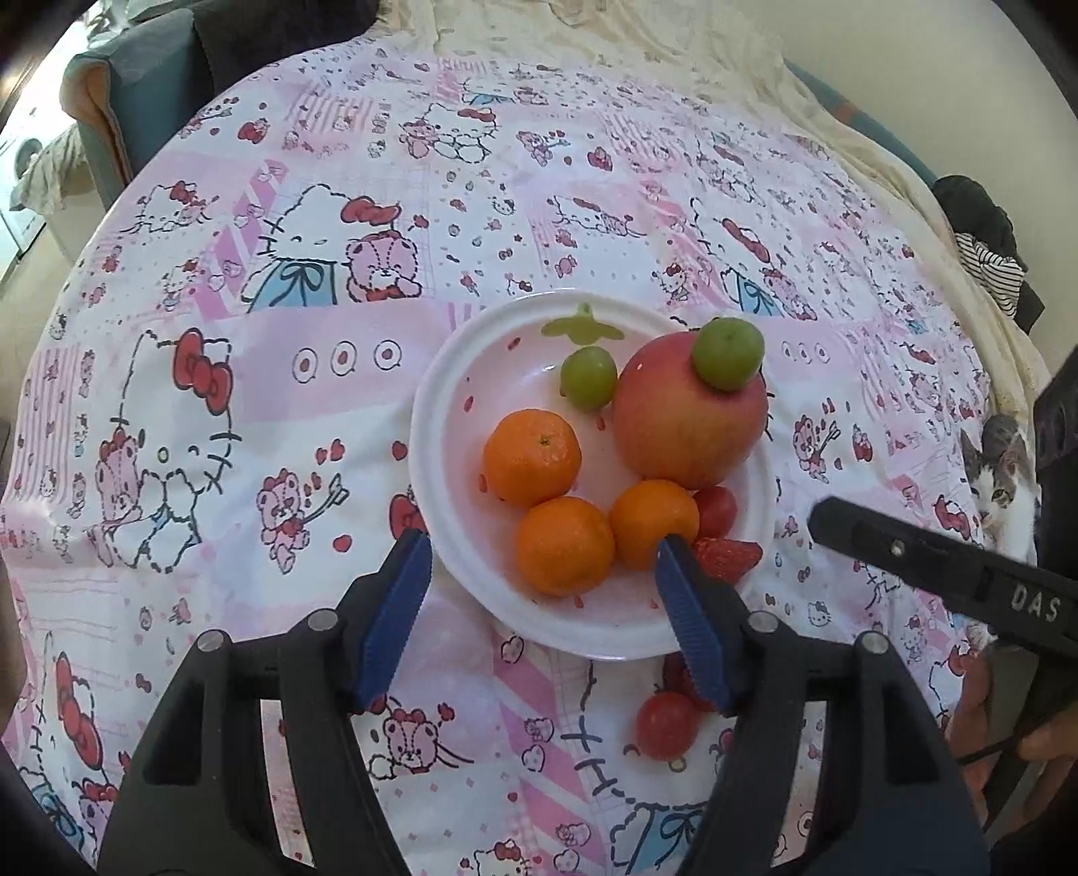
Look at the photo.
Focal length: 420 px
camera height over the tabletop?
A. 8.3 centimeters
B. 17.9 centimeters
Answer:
B. 17.9 centimeters
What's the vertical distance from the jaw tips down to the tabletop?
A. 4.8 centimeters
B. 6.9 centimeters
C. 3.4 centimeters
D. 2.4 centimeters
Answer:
A. 4.8 centimeters
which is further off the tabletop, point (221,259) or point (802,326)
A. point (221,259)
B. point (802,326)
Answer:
A. point (221,259)
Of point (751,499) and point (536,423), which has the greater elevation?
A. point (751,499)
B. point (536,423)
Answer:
B. point (536,423)
